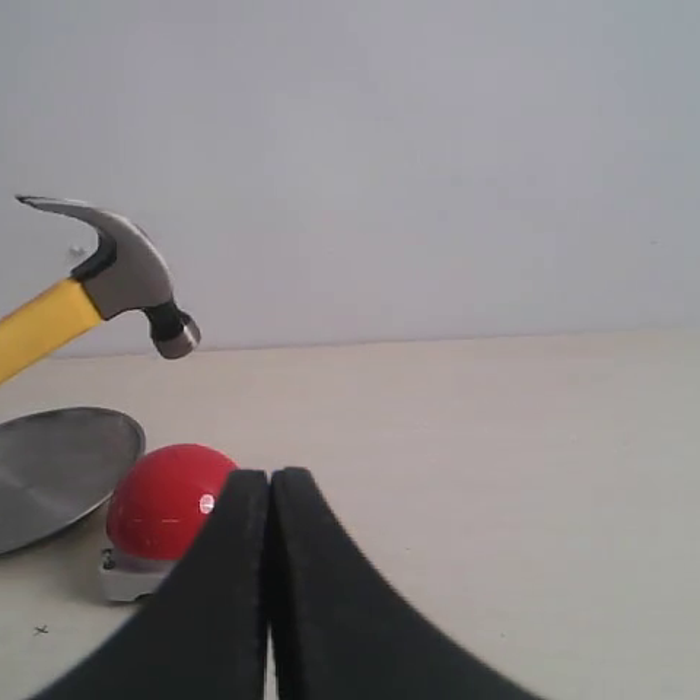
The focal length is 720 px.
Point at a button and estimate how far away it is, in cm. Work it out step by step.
Position in the image: (166, 502)
Edge pixels: (103, 593), (199, 445)
Size in pixels = √((199 - 103)² + (593 - 445)²) = 176 px
True size ≈ 10.7 cm
Distance from the camera = focal length × true size / size in pixels = 720 × 10.7 / 176 = 43.8 cm
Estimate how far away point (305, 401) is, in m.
0.649
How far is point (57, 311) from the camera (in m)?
0.393
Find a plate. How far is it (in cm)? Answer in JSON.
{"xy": [13, 481], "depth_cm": 60.6}
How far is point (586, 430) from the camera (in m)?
0.525
